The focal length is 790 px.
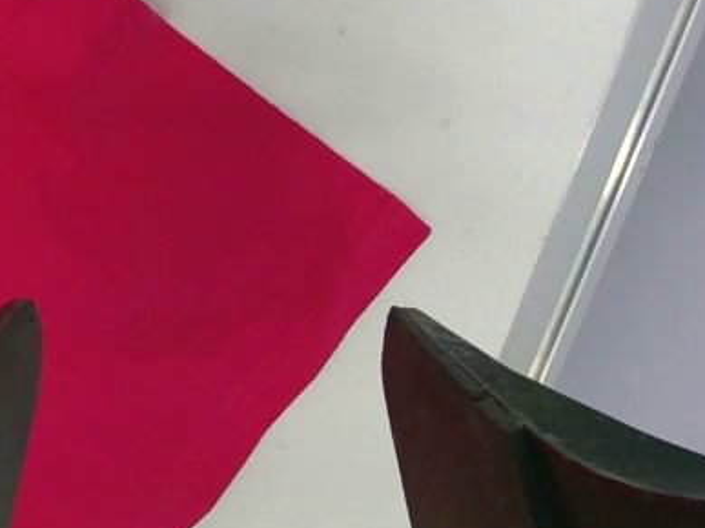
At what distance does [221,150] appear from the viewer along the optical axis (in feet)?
0.843

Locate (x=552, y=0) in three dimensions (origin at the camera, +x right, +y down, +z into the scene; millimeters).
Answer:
(72, -96, 296)

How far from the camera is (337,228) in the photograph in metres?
0.289

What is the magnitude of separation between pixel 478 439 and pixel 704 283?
0.306 meters

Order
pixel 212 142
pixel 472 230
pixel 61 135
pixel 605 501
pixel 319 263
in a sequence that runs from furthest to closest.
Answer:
1. pixel 472 230
2. pixel 319 263
3. pixel 212 142
4. pixel 61 135
5. pixel 605 501

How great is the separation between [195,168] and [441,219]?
0.335 ft

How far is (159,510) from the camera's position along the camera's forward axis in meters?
0.297

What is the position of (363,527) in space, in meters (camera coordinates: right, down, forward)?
(0.003, 0.114, 0.354)

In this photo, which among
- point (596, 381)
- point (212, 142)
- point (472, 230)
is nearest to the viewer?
point (212, 142)

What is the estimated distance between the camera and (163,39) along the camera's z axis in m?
0.234

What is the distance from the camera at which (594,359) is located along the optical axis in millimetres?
402

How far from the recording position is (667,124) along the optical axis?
1.223ft

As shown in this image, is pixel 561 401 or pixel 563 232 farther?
pixel 563 232

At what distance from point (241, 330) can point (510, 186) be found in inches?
4.72

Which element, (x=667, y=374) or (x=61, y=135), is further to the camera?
(x=667, y=374)

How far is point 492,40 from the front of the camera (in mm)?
291

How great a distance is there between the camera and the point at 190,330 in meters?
0.276

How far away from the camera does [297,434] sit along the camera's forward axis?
31.7 centimetres

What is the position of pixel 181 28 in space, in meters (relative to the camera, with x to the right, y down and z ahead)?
(-0.053, -0.073, 0.237)

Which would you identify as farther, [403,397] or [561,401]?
[403,397]

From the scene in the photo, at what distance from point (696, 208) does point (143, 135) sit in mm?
255

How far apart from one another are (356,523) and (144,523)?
9.7 cm

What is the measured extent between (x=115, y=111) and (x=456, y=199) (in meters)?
0.136
